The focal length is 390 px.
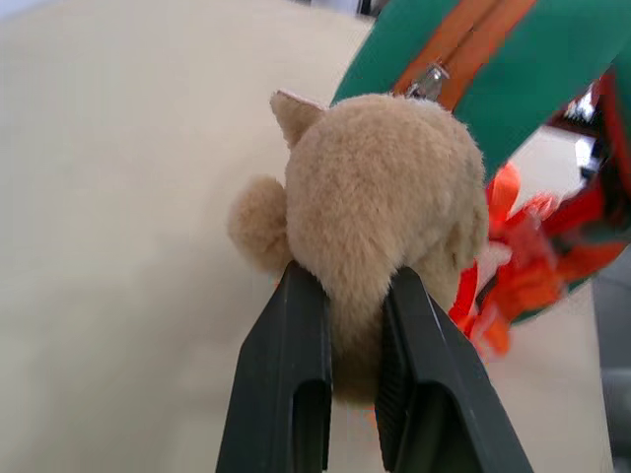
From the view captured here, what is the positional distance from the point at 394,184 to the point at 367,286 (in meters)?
0.02

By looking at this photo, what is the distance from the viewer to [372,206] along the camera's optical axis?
0.07 metres

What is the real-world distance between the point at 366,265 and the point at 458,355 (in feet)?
0.07

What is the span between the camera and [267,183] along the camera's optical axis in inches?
3.86

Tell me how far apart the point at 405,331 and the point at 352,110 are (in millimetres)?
48

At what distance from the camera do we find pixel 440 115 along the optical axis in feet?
0.28

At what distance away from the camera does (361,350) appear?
73mm

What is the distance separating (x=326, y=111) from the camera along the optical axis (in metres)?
0.09

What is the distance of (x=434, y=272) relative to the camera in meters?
0.09

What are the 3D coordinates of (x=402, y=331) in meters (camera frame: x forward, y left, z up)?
(0.065, -0.014, -0.016)

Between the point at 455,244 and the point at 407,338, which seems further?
the point at 455,244

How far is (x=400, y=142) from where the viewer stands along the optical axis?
0.256 ft

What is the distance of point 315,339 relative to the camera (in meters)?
0.06

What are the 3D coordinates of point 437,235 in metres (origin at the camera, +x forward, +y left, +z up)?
(0.085, -0.027, 0.001)

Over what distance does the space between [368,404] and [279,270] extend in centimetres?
3.5

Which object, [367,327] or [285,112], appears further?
[285,112]

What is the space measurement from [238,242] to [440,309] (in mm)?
52

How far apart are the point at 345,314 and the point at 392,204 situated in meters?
0.02

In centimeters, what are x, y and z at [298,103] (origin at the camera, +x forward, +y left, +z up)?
(9.8, 0.4, 3.4)

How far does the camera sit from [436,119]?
85mm
